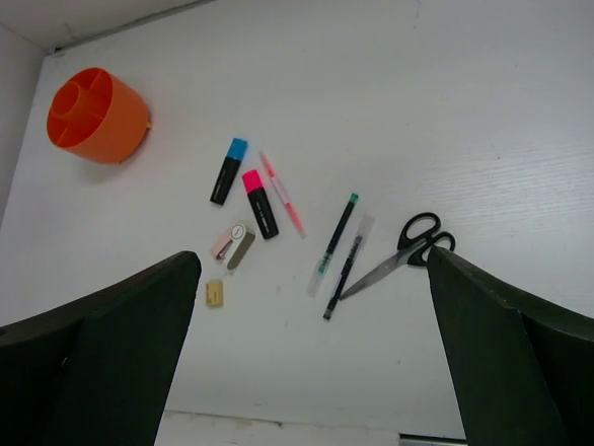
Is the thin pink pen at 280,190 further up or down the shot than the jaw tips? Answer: up
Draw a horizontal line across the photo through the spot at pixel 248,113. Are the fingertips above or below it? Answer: below
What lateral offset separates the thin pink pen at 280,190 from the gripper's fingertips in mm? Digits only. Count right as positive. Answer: -59
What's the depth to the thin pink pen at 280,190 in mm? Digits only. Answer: 576
